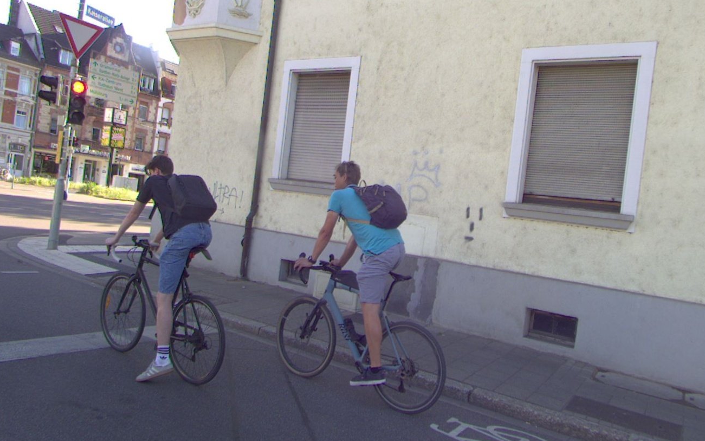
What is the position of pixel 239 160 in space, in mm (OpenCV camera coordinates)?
(-1961, -1008, 9448)

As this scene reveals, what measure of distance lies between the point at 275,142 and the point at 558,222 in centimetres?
477

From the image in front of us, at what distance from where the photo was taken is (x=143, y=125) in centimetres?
6595

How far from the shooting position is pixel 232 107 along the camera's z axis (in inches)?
376

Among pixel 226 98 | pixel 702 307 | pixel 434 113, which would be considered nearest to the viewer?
pixel 702 307

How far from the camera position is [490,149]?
6.93 meters

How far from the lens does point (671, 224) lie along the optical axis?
5.72m

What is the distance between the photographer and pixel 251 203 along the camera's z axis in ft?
30.4

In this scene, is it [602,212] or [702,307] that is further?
[602,212]

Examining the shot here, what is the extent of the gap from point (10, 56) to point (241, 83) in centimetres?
5550

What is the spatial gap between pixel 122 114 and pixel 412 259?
33.9 meters

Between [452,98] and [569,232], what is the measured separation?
2303 mm

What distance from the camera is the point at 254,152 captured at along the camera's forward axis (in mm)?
9273

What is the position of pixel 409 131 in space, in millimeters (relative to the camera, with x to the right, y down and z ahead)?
(825, -1222, 7570)

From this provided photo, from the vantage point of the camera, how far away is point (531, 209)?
645cm

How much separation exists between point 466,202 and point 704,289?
286 cm

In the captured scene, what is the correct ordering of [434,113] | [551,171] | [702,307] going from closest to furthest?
[702,307] < [551,171] < [434,113]

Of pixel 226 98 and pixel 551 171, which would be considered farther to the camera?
pixel 226 98

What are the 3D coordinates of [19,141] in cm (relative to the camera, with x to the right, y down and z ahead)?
(-3318, -754, 5492)

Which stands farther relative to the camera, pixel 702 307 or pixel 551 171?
pixel 551 171

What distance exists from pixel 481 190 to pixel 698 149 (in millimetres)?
2478

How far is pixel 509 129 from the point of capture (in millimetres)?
6765

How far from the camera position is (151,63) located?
69586 millimetres
